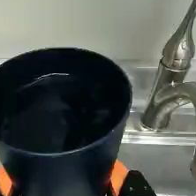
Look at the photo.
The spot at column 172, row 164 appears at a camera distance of 51 centimetres.
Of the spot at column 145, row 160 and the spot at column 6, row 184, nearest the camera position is the spot at column 6, row 184.
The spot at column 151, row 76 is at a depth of 51 centimetres.
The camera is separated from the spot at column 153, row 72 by 50 centimetres.
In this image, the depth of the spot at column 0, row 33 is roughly 46 centimetres.
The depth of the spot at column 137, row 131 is 47 centimetres.
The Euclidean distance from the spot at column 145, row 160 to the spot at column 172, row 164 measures 6 centimetres.
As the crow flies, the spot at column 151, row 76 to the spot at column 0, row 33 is 35 centimetres.
